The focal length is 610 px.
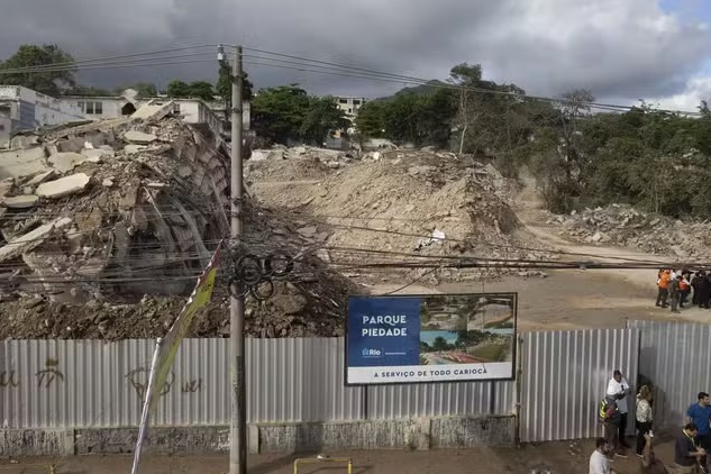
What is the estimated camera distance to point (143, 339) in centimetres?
928

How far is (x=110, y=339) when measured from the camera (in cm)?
1033

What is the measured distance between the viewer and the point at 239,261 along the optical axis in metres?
8.30

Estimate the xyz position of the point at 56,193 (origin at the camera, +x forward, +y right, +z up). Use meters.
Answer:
(15.01, -7.39, 1.07)

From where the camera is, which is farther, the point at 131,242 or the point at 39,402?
the point at 131,242

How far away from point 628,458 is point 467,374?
8.85 ft

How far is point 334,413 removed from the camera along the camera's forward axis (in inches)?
379

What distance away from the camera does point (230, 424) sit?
8.87 m

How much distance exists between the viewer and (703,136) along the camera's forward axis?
4163 cm

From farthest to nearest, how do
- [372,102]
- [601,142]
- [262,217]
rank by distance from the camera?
[372,102] → [601,142] → [262,217]

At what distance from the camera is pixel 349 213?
1253 inches

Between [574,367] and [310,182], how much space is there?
32.4 m

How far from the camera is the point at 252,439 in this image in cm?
940

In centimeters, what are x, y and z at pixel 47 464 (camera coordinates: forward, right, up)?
(879, -439, -324)

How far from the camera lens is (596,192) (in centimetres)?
4313

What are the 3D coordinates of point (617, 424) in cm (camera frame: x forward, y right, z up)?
(968, 406, -290)

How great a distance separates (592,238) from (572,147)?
15.1 metres

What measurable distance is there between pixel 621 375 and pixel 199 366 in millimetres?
6561

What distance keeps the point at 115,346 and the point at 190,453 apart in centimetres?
197

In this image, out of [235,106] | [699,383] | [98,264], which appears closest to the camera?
[235,106]

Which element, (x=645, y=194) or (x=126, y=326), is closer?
(x=126, y=326)

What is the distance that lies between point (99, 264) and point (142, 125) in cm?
912
